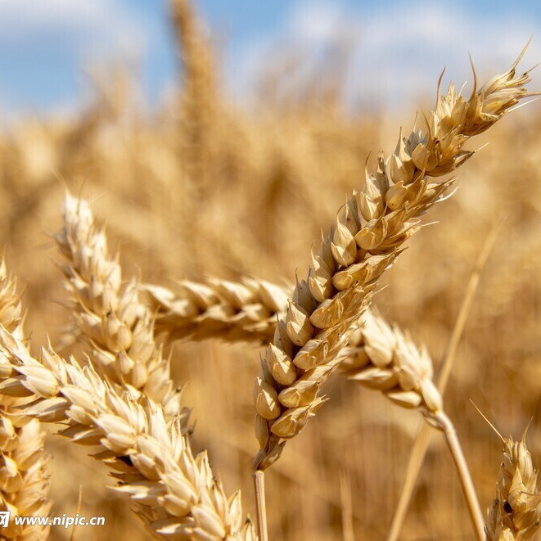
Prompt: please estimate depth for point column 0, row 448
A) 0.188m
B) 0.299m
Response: A

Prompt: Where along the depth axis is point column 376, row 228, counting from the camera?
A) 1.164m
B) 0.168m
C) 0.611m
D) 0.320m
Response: B

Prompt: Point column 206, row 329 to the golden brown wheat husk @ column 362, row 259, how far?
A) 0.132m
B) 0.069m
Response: B

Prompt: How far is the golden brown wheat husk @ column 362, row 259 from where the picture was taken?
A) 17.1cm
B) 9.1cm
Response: A

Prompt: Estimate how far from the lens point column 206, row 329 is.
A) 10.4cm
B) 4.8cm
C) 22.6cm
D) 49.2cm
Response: C

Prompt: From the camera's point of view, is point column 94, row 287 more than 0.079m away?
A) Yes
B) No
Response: A

